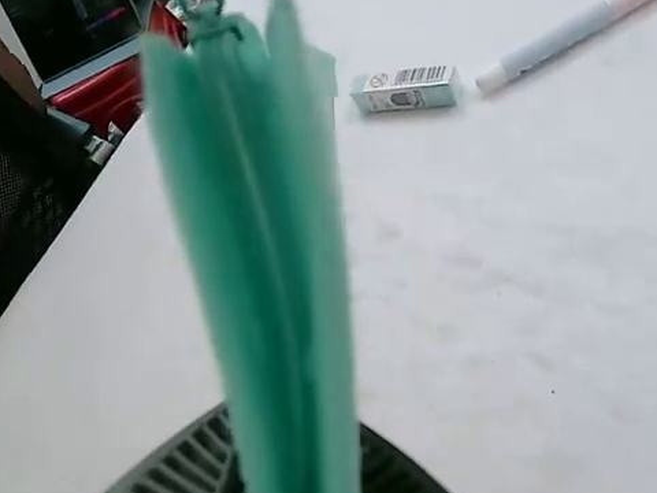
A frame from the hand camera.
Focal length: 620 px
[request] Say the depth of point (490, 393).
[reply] 22.3 centimetres.
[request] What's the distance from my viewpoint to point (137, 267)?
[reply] 33.2 centimetres.
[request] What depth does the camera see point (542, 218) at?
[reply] 24.7 centimetres.
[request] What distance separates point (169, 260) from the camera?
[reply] 32.6 centimetres.
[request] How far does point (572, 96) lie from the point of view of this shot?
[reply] 27.2 centimetres.
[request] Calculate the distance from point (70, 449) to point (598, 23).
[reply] 31.5 centimetres.
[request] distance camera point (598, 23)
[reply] 28.5 centimetres.
